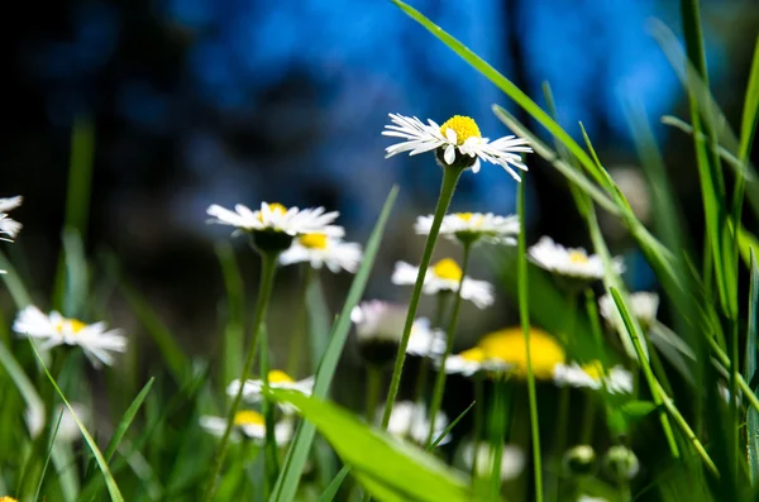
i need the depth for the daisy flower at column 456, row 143 about 19.4cm
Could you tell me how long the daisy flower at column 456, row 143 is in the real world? about 2.5cm
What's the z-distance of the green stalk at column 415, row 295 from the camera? about 17.5cm
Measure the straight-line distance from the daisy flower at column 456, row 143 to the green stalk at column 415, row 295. about 3.2cm
